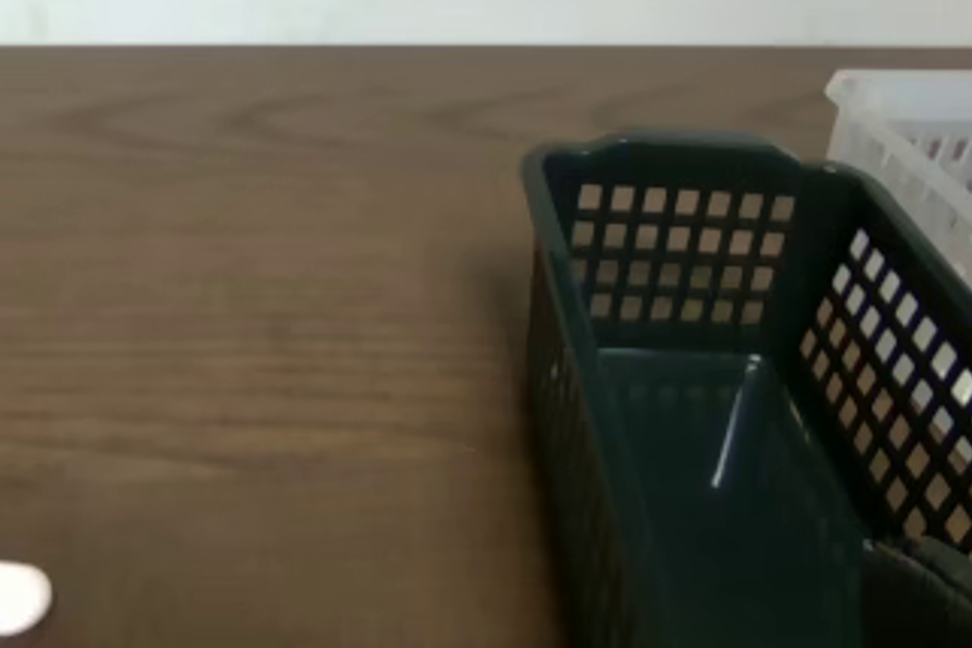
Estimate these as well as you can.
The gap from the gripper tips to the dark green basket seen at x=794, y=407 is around 31.1 centimeters.
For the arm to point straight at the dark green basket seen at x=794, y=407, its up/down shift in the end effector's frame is 14.4 centimeters down.
